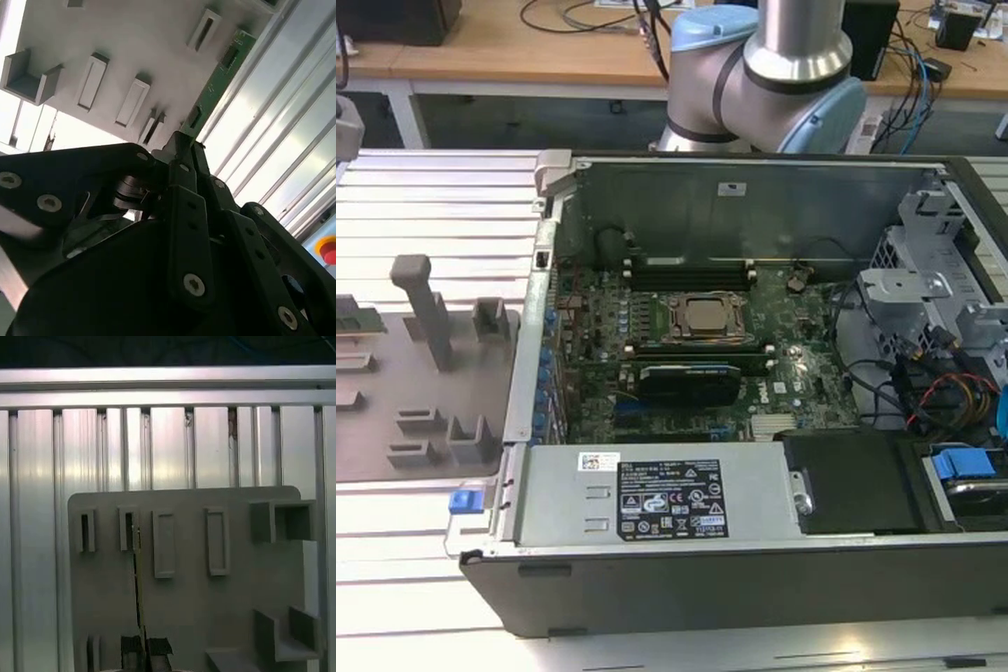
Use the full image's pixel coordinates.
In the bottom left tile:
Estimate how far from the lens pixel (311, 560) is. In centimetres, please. The depth is 33.9 centimetres.
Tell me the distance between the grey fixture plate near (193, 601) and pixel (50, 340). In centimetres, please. Around 107.2 centimetres.
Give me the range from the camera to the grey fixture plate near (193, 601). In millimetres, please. The grey fixture plate near (193, 601) sits about 314 millimetres away.
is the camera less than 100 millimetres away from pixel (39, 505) nope
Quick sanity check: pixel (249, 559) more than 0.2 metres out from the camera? yep
